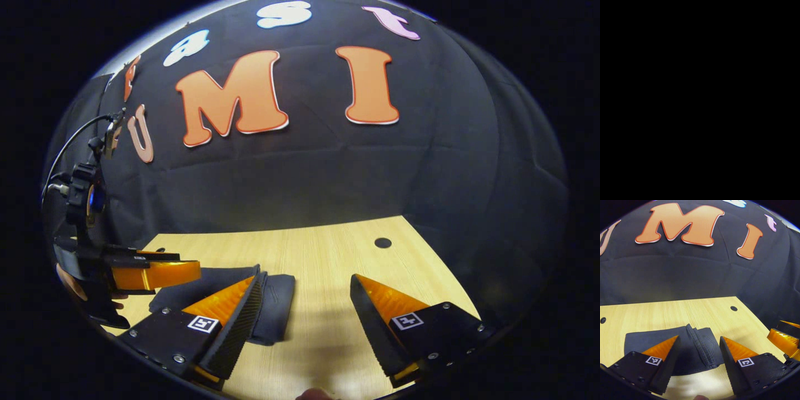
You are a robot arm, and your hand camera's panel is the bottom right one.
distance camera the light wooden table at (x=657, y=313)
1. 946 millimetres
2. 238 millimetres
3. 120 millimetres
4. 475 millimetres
4.
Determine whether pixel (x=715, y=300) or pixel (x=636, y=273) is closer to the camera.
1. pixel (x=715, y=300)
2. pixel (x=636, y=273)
2.
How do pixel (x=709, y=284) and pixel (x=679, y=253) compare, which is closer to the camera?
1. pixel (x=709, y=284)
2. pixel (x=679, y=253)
2.
